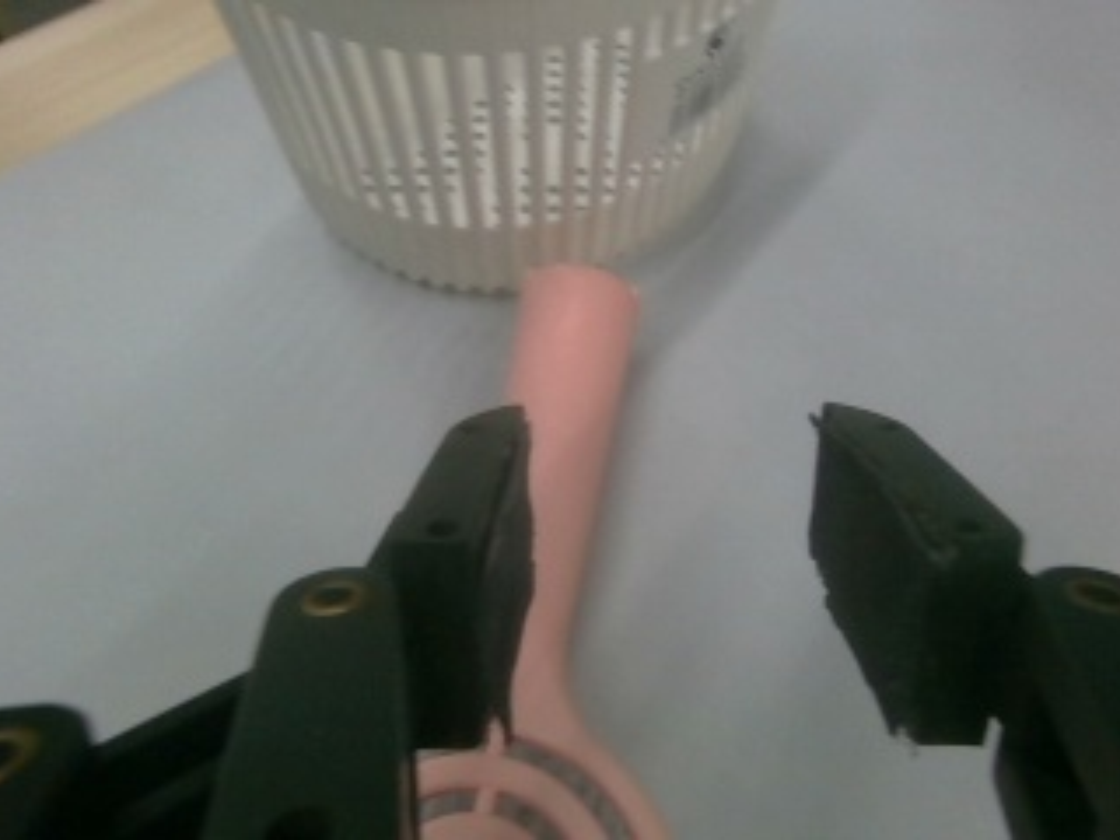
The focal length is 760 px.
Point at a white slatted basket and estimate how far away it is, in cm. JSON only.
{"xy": [509, 131], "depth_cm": 16.6}
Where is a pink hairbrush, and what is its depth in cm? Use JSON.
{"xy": [544, 785], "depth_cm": 13.2}
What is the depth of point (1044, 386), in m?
0.22
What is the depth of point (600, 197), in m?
0.20
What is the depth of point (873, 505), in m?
0.08
